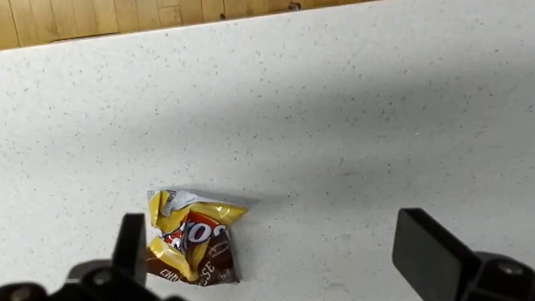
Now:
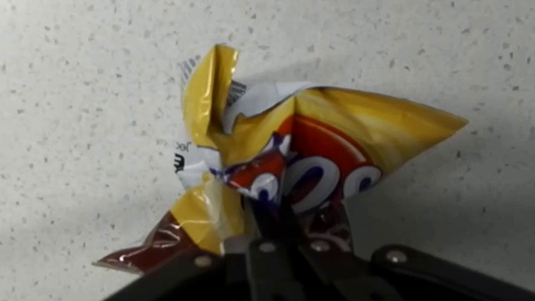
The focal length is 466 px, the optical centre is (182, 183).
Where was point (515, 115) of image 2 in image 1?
[279, 217]
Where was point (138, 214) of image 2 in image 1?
hidden
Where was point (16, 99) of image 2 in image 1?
[73, 188]
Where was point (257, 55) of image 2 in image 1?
[178, 183]
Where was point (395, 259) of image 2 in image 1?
on the gripper
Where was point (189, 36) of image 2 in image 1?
[151, 172]
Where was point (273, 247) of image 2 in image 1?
on the gripper
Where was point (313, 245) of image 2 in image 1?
on the gripper
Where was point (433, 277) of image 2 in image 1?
on the gripper
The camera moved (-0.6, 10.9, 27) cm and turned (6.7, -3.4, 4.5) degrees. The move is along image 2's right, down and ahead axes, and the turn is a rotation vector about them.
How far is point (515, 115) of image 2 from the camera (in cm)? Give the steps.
In image 1: (279, 217)
Lens distortion: small
With the camera's turn undone = (279, 217) rotated by (-6.7, 3.4, -4.5) degrees = (315, 264)
Parallax in x = 315 - 515 = -200 px
Pixels from centre = 315 - 182 = 133 px
Depth = (focal length * move right - pixels from centre * move ahead) / parallax = (466 * (-0.6) - 133 * 27) / (-200) = (-279.6 - 3591) / (-200) = -3870.6 / (-200) = 19.4 cm
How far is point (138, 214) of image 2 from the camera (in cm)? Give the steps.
In image 1: hidden, so can't triangulate
Estimated depth ~ 22.2 cm
